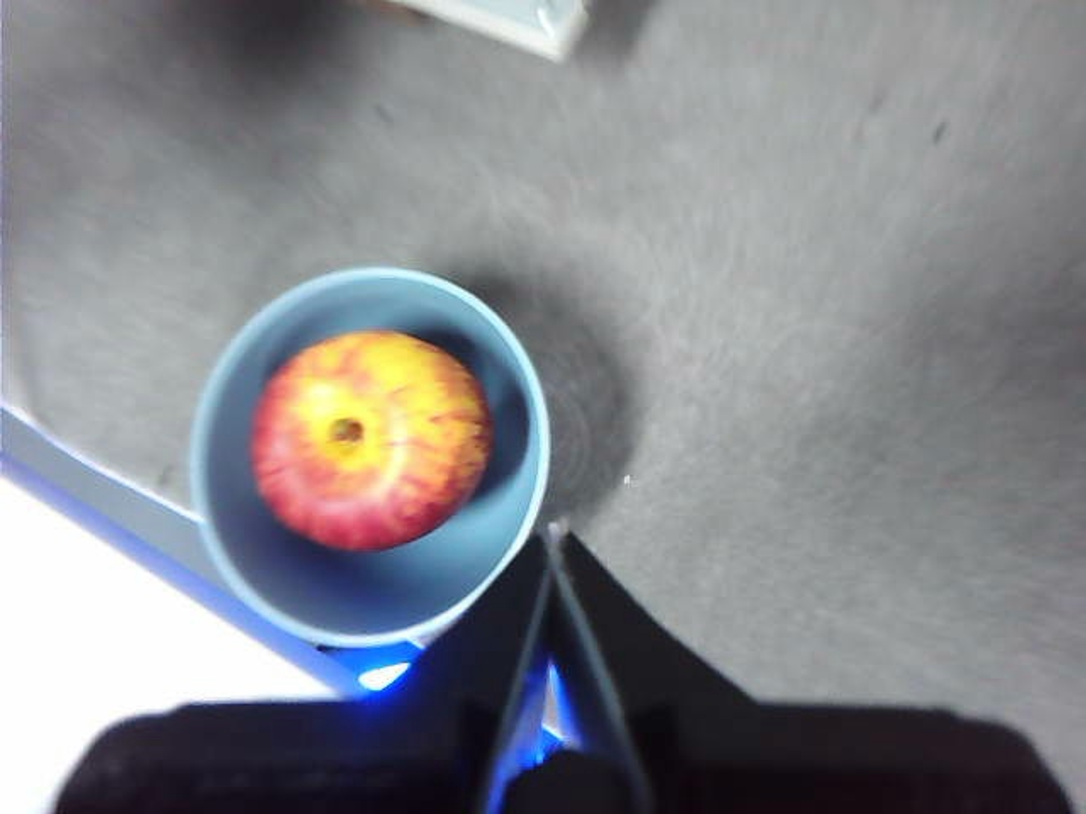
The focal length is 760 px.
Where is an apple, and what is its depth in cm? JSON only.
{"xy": [370, 423], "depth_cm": 23.5}
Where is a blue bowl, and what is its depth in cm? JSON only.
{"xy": [333, 597], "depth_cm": 25.8}
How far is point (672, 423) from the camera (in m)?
0.282
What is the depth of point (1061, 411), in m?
0.257
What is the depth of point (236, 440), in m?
0.265
